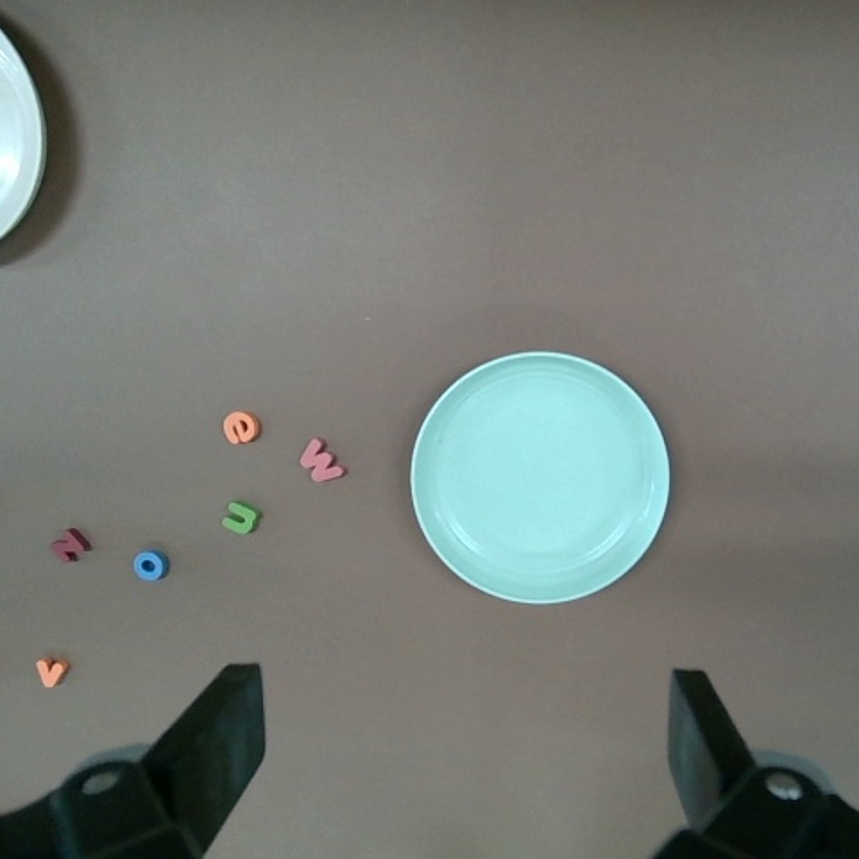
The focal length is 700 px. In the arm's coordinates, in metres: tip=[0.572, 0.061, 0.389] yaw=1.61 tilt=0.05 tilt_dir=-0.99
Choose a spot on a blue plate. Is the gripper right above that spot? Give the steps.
Blue plate: pixel (539, 469)
Going straight down, the gripper lands at: (522, 437)
Offset right in the image ≈ 0.014 m
Offset up in the image ≈ -0.026 m
Image right, in the arm's axes = (cos(yaw), sin(yaw)) = (cos(1.61), sin(1.61)) = (-0.039, 0.999)
Image up, in the arm's axes = (-sin(yaw), cos(yaw)) = (-0.999, -0.039)
Move = offset right · image right + offset up · image up = 0.014 · (-0.039, 0.999) + (-0.026) · (-0.999, -0.039) = (0.025, 0.015) m
Target = tip + move = (0.572, 0.061) + (0.025, 0.015) = (0.597, 0.076) m
Distance to move = √(0.025² + 0.015²) = 0.029 m
Lined up (within 0.02 m)? 0.029 ≥ 0.02, so no
